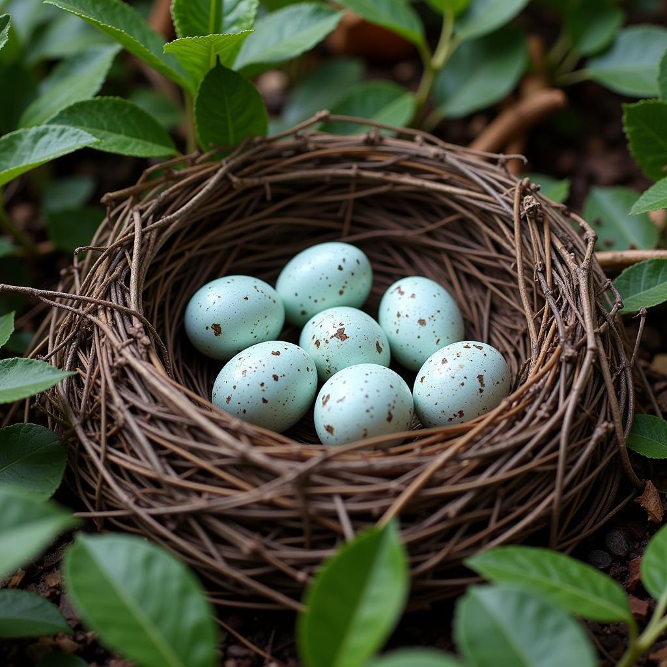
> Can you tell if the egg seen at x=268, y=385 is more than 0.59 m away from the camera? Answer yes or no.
No
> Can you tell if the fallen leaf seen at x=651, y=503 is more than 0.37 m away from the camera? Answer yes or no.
No
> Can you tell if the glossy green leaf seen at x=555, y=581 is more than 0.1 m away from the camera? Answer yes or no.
Yes
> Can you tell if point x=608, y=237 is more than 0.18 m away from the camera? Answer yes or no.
Yes
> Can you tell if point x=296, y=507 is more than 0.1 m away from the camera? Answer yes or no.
Yes
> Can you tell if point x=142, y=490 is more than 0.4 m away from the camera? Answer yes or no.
No
